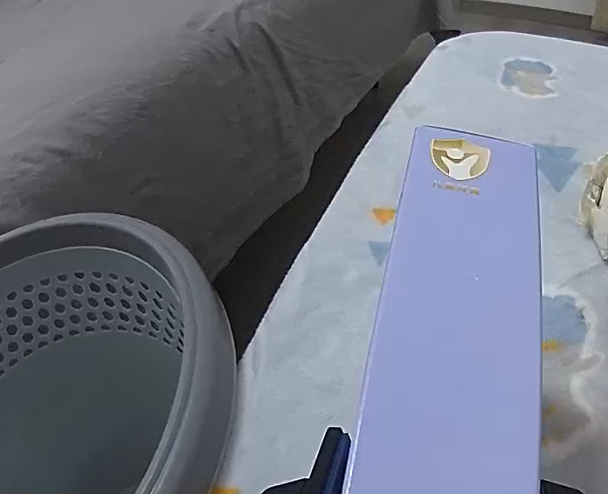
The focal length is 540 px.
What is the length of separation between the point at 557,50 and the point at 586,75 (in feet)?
0.213

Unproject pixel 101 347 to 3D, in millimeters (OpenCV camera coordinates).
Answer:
(-149, 67, 366)

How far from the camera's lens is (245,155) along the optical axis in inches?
26.29

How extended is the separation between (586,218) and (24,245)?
0.343 m

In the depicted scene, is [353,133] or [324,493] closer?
[324,493]

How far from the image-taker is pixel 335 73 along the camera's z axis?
0.843 m

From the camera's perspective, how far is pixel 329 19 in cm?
79.4

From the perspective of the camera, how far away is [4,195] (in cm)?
40.7

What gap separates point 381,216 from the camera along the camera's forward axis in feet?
0.968

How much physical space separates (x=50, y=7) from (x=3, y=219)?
0.843 metres

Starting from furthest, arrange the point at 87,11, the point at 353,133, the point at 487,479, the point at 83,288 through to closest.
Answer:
the point at 353,133
the point at 87,11
the point at 83,288
the point at 487,479

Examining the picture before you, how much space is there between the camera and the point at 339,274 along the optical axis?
0.265 m

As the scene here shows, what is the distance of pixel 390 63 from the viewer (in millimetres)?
1043

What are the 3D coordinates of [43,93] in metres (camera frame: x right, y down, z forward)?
(-0.282, -0.164, 0.506)

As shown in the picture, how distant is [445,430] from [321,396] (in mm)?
136

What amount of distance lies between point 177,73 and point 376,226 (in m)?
0.369

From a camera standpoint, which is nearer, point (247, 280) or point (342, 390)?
point (342, 390)

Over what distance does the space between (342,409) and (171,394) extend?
0.697 ft

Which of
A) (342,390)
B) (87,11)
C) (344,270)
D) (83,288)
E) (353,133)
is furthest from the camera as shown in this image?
(353,133)

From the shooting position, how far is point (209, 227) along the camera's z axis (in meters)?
0.623

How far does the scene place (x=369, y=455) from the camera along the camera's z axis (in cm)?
8.0

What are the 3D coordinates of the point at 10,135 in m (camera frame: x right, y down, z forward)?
(-0.281, -0.109, 0.446)

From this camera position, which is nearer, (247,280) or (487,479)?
(487,479)
